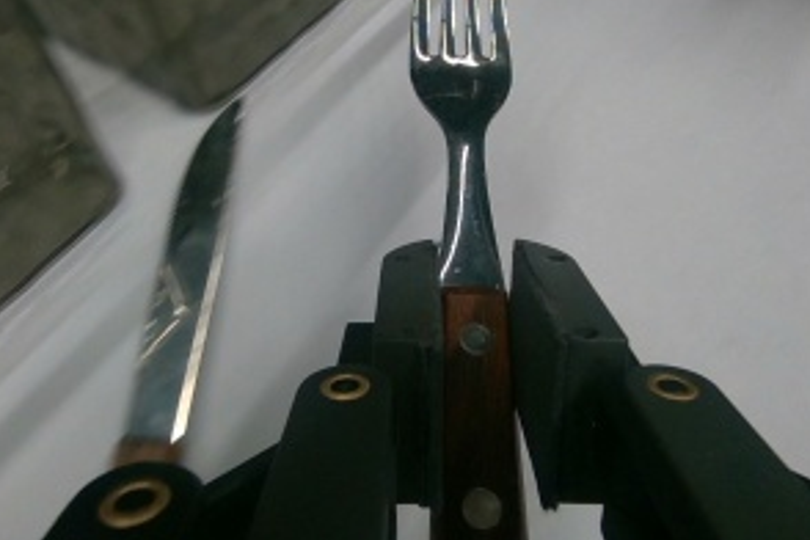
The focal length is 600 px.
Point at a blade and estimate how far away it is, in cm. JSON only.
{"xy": [180, 298], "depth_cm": 15.6}
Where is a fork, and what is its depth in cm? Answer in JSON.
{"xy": [461, 67], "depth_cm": 12.7}
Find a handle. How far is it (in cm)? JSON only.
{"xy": [478, 519], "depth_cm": 7.8}
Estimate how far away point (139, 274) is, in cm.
16.0
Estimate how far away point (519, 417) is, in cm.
8.9
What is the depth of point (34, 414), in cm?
13.9
